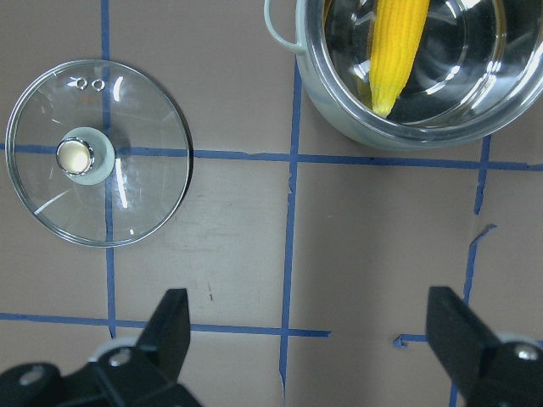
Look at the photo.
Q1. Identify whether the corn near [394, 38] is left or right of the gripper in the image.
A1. The answer is right.

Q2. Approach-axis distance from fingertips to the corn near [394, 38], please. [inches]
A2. 10.3 in.

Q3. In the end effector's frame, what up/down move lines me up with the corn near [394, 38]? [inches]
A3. You'd move 5.8 in up.

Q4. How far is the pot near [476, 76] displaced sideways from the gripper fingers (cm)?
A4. Probably 19.3 cm right.

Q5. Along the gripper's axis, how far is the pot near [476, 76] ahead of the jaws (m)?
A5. Approx. 0.297 m.

